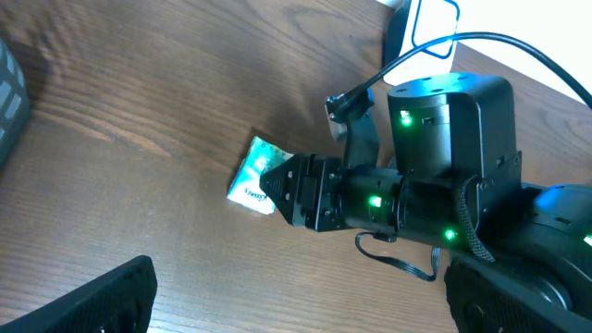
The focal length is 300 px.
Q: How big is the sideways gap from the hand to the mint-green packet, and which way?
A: left by 3.7 centimetres
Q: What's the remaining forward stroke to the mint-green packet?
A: approx. 23.8 centimetres
